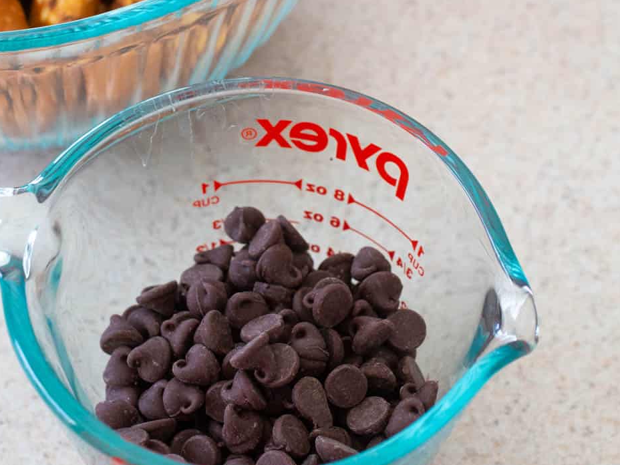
Let me check the distance from the red pyrex logo at (341, 148) to the pile of chocolate chip at (265, 356).
1) 4 cm
2) 6 cm
2
Let me check the distance from the spot at (282, 192) to the spot at (532, 43).
1) 10 cm
2) 7 cm
1
Let me check the distance from the spot at (488, 456) to the spot at (584, 33).
1) 14 cm
2) 25 cm
3) 88 cm
4) 47 cm
1
Say the depth of the pile of chocolate chip at (265, 356).
1) 82 cm
2) 36 cm
3) 125 cm
4) 54 cm
2
i need the depth for the red pyrex logo at (341, 148)
1) 128 cm
2) 40 cm
3) 229 cm
4) 71 cm
2
Is the spot at (282, 192) at a shallower depth than the spot at (532, 43)?
1) No
2) Yes
2
